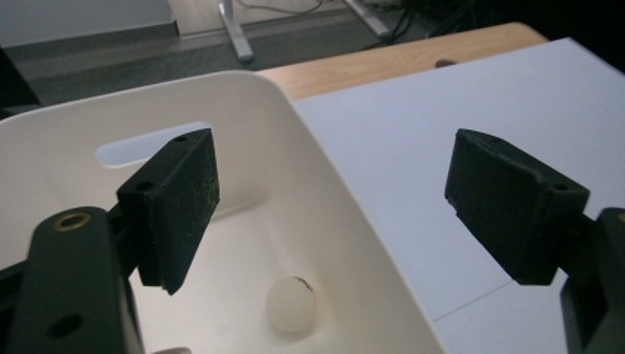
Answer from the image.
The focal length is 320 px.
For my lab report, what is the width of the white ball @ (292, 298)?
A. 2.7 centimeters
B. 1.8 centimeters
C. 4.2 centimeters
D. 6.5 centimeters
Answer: C
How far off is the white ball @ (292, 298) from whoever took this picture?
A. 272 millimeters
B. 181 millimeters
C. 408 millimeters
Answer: A
